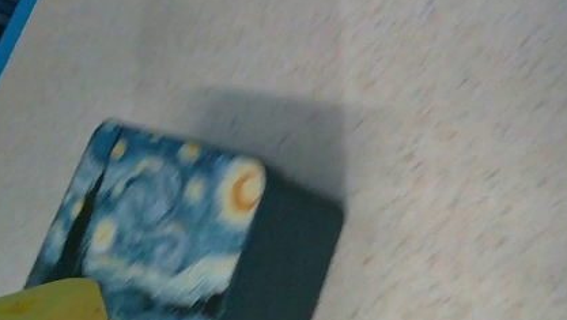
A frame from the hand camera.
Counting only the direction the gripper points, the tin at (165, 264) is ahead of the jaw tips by 14cm.
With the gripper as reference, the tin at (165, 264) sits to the left.
